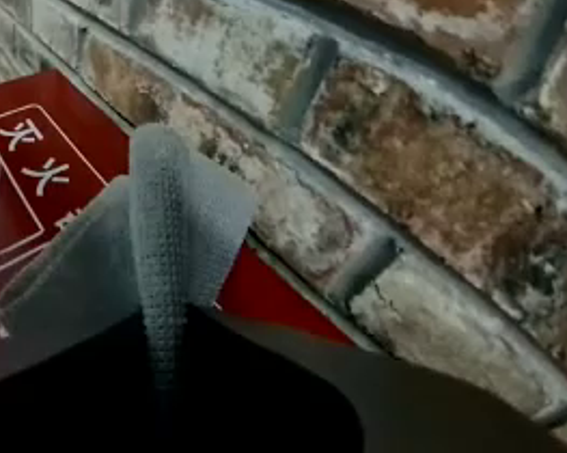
- Straight-line distance, the spot at pixel (29,80) to the spot at pixel (201,255)? (Unit: centimetres) Number only.
= 18.6
- Straight-line distance, the spot at pixel (440,171) to the spot at pixel (317,147)? (Unit: centimetres) Number only.
= 4.8
- Straight-line distance, the spot at pixel (287,272) to the spot at pixel (201,197)? (Unit: centimetres) Number only.
= 8.3
- Can you tell how far the spot at pixel (440,171) is from the camera? (Unit: centimetres) Number only.
= 11.6
